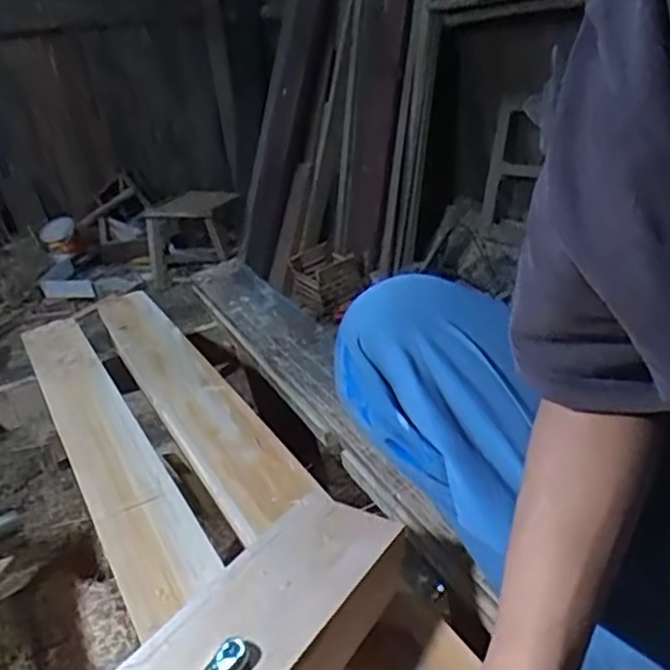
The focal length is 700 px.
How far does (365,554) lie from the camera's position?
2.139 ft

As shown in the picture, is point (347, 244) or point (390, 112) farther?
point (347, 244)

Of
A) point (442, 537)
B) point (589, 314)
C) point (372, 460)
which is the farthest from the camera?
point (372, 460)

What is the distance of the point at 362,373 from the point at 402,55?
1864 mm

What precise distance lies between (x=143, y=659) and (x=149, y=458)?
1.624ft

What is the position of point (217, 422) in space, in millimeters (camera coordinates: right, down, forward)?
(-196, 145, 1159)

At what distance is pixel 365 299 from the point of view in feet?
1.585

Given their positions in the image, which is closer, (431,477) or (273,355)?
(431,477)

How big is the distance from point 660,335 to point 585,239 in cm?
5.4

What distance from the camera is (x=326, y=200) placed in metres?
2.460

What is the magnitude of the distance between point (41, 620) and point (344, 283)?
5.150 ft

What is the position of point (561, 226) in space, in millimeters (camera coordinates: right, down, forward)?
(104, -50, 319)

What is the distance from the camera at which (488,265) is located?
7.801 feet

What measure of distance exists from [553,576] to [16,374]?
8.474 ft

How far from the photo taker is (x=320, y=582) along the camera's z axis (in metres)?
0.618

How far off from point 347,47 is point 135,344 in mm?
1282

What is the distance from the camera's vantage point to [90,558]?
5.142 feet

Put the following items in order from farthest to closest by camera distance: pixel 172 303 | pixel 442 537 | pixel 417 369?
1. pixel 172 303
2. pixel 442 537
3. pixel 417 369

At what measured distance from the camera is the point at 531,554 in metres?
0.370

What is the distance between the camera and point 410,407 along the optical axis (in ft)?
1.504

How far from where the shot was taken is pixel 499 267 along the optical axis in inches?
92.73

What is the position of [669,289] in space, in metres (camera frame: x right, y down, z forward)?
(0.139, -0.019, 0.289)

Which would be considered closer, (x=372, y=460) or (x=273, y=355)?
(x=372, y=460)
